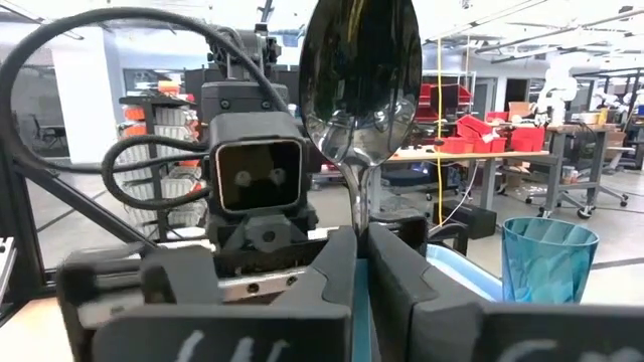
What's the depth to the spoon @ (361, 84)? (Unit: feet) 0.3
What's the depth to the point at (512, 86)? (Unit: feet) 16.5
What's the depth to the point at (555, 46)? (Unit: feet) 15.5
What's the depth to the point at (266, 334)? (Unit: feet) 0.1
